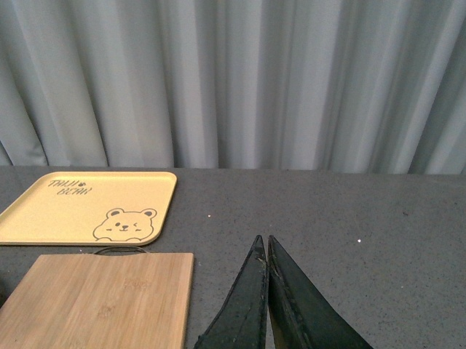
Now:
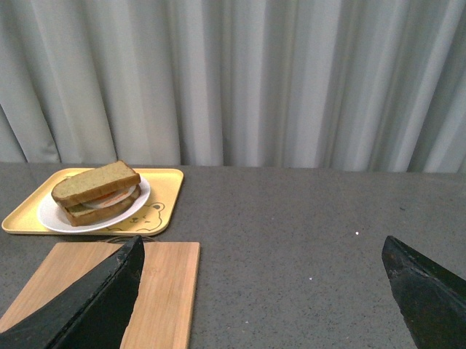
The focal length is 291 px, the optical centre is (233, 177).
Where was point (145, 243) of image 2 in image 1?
[136, 255]
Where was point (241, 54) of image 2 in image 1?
[236, 51]
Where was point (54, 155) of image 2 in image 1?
[41, 157]
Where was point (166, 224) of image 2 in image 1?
[158, 232]
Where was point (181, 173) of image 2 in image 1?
[174, 176]
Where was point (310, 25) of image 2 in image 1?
[309, 20]
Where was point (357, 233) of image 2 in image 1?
[359, 240]
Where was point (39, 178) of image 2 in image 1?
[25, 183]
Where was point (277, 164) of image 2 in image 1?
[274, 166]
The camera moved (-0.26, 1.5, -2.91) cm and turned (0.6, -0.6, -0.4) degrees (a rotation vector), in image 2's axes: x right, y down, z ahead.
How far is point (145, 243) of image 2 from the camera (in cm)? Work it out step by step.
Same point in image 1: (136, 255)
Lens distortion: small
With the camera's turn undone = (136, 255) rotated by (-0.6, 0.6, 0.4) degrees = (139, 257)
Shift in y = 257 - 243 = 14 px
Pixels from centre = 257 - 177 = 80 px
Depth = (focal length * move down - pixels from centre * move ahead) / shift = (291 * 1.5 - 80 * (-2.91)) / 14 = (436.5 - (-232.8)) / 14 = 669.3 / 14 = 47.8 cm
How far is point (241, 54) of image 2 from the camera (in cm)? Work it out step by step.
Same point in image 1: (236, 51)
Lens distortion: small
With the camera's turn undone = (236, 51) rotated by (-0.6, 0.6, 0.4) degrees = (240, 55)
Shift in x = 240 - 241 = -1 px, too small to triangulate
Depth by eye ~ 63.6 cm
